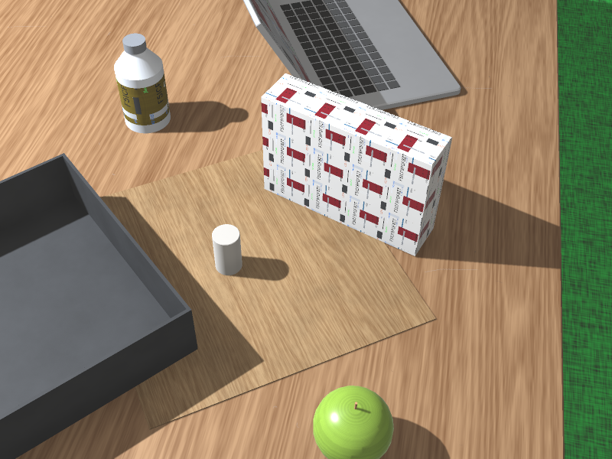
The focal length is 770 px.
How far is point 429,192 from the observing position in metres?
0.88

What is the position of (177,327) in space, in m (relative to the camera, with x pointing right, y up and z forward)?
(-0.136, -0.104, 0.811)

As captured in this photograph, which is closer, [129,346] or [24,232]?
[129,346]

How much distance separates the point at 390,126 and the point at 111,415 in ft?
1.44

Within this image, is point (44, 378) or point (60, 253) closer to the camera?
point (44, 378)

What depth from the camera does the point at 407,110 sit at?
1147 millimetres

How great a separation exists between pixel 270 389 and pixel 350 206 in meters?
0.26

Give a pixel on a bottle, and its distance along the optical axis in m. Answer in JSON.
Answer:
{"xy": [141, 86], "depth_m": 1.043}

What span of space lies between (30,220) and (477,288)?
1.862 feet

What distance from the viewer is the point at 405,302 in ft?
2.99

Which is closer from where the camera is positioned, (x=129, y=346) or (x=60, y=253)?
(x=129, y=346)

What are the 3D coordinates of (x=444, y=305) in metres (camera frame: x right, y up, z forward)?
(0.164, -0.090, 0.910)

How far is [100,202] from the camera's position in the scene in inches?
35.72

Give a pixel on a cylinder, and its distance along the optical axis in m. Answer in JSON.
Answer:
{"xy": [227, 249], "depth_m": 0.897}

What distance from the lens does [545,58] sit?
48.75 inches

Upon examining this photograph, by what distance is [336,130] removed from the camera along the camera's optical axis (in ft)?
2.90

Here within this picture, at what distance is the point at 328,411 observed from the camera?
742 mm

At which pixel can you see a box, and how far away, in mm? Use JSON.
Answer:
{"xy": [353, 162], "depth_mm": 904}

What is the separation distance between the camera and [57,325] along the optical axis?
87.8cm

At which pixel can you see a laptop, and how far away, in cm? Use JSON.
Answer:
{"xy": [355, 49], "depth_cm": 122.5}

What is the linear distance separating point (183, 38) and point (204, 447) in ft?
2.36
